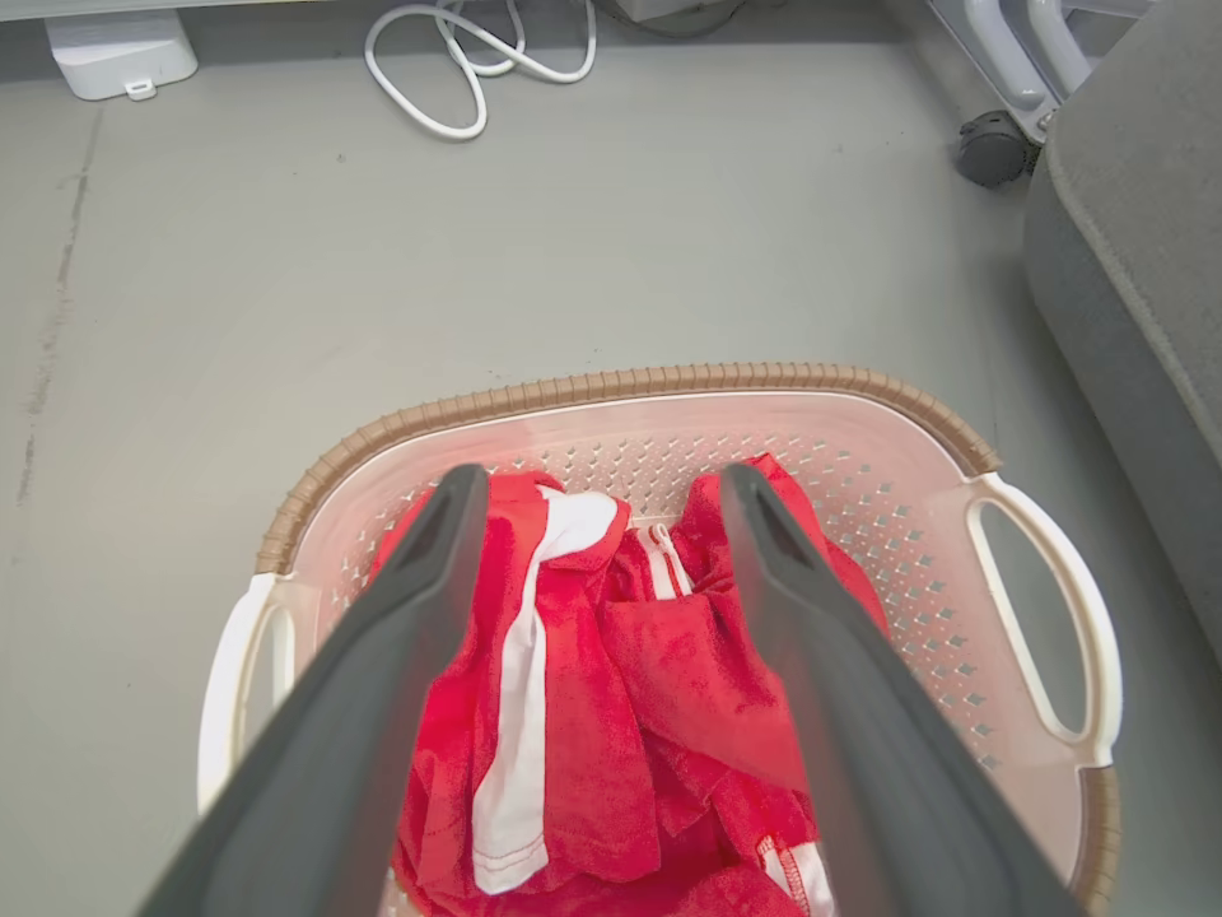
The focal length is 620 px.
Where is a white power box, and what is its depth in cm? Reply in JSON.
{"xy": [116, 50], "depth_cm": 43.6}
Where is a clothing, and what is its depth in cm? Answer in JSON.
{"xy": [689, 648], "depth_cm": 24.5}
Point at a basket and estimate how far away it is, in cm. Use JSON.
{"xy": [628, 381], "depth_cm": 25.0}
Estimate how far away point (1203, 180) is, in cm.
31.8
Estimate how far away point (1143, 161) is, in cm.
34.8
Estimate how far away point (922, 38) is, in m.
0.623
